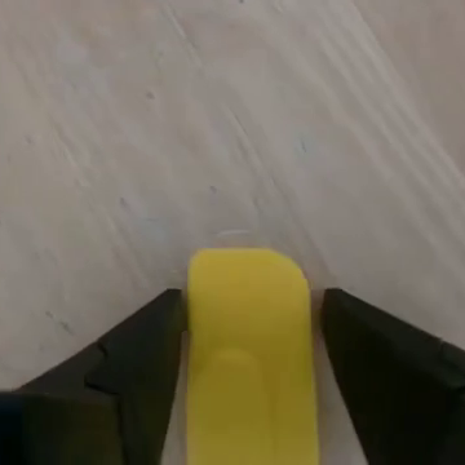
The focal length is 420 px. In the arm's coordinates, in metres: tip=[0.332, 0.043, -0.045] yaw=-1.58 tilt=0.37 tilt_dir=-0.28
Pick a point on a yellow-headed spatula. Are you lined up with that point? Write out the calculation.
Yellow-headed spatula: at (249, 349)
Where the gripper would land: (250, 304)
Offset right in the picture ≈ -0.003 m
Offset up in the picture ≈ -0.008 m
Picture right, in the arm's axes = (cos(yaw), sin(yaw)) = (cos(-1.58), sin(-1.58)) = (-0.009, -1.000)
Picture up, in the arm's axes = (-sin(yaw), cos(yaw)) = (1.000, -0.009)
Move = offset right · picture right + offset up · picture up = -0.003 · (-0.009, -1.000) + (-0.008) · (1.000, -0.009) = (-0.008, 0.003) m
Goal = tip + move = (0.332, 0.043) + (-0.008, 0.003) = (0.324, 0.046) m
Distance to move = √((-0.008)² + 0.003²) = 0.009 m
Lined up (within 0.02 m)? 0.009 < 0.02, so yes
